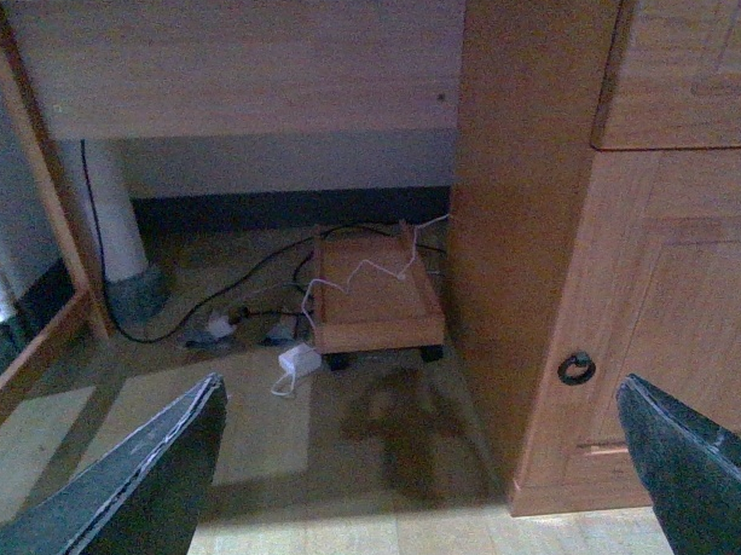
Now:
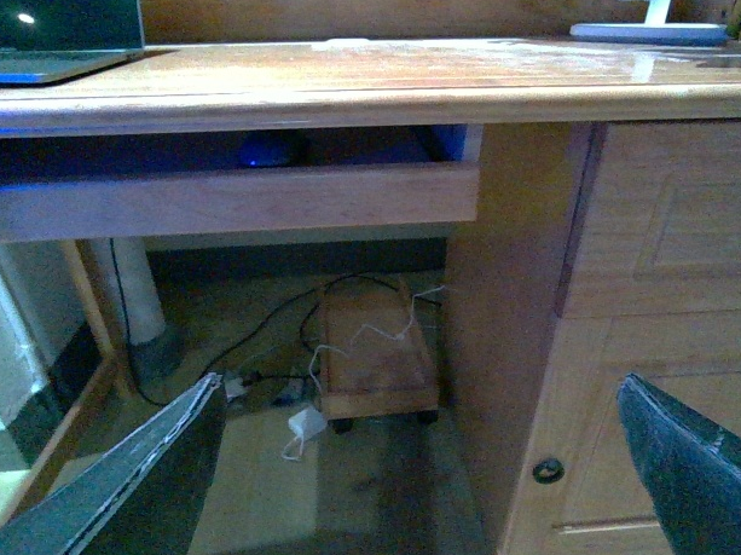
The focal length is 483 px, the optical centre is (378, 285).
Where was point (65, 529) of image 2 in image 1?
on the gripper
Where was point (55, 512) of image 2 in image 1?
on the gripper
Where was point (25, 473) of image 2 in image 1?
hidden
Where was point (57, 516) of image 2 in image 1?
on the gripper
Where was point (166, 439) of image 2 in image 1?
on the gripper
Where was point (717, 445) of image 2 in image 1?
on the gripper
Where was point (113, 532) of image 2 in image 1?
on the gripper
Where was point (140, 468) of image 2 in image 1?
on the gripper
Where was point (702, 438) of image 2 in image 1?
on the gripper
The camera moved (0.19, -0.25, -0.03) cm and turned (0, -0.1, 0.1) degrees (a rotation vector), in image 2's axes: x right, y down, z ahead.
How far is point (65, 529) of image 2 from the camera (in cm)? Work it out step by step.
Same point in image 1: it moves with the camera, so can't triangulate
Depth by eye ≈ 6.1 cm
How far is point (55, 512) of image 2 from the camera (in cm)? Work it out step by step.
Same point in image 1: it moves with the camera, so can't triangulate
Depth by eye ≈ 6.3 cm
